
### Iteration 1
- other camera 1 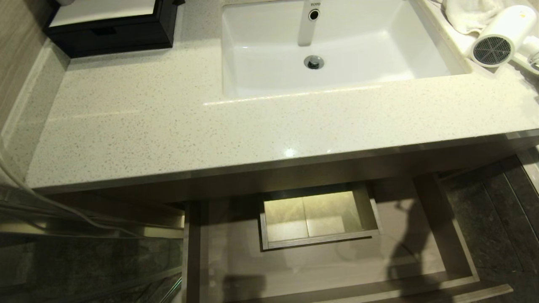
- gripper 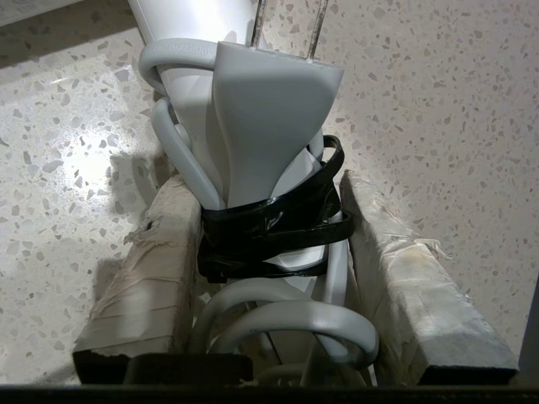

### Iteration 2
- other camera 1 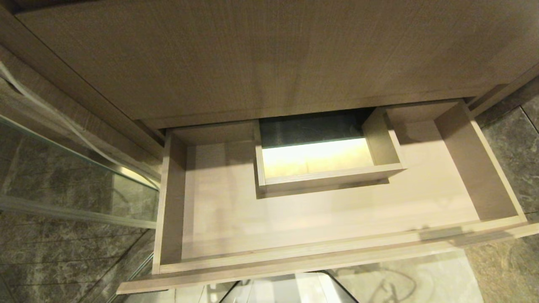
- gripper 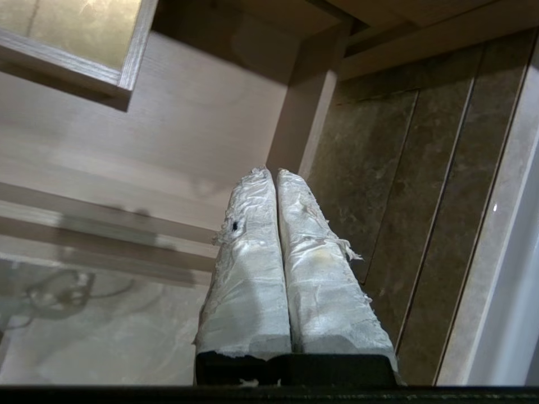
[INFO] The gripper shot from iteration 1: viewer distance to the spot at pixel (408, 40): 17.6 centimetres
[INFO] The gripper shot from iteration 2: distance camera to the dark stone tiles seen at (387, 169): 50.9 centimetres
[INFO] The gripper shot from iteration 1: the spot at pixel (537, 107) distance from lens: 20.6 centimetres
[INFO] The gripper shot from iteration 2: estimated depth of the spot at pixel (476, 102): 41.8 centimetres
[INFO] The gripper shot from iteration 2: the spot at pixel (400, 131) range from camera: 50.3 centimetres
